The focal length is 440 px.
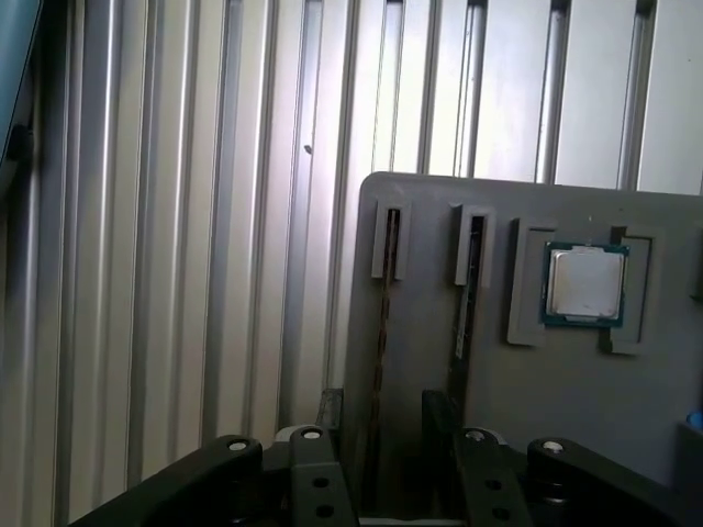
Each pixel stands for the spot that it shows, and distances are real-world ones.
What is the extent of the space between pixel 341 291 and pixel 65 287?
0.473 ft

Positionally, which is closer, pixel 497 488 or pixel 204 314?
pixel 497 488

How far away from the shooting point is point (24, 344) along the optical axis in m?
0.227

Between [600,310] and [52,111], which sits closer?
[600,310]

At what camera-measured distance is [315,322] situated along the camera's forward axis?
8.56 inches

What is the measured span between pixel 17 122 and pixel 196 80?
8.2 cm

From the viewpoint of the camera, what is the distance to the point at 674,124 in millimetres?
203

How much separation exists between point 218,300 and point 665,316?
0.708 ft

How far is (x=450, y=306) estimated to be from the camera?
20.7 centimetres

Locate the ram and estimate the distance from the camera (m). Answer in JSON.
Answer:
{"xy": [383, 313], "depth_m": 0.206}

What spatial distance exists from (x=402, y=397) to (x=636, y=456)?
11.6 centimetres

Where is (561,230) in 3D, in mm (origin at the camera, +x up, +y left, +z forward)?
(18, -98, 202)

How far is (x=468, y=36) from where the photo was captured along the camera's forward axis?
0.684 ft

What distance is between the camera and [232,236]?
218 mm

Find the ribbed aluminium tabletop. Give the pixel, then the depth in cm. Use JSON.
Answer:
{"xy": [164, 220], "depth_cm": 21.9}

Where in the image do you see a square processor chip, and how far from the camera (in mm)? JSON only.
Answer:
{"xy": [586, 283], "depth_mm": 192}

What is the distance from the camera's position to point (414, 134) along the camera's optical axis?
0.690 ft

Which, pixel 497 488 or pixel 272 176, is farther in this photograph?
pixel 272 176

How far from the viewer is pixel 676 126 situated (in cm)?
20.3

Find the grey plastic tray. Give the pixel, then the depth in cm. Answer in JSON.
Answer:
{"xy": [427, 215], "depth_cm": 20.6}

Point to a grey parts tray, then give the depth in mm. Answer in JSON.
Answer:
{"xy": [423, 329], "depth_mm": 209}

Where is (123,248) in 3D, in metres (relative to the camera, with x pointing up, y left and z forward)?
(0.010, 0.117, 0.221)
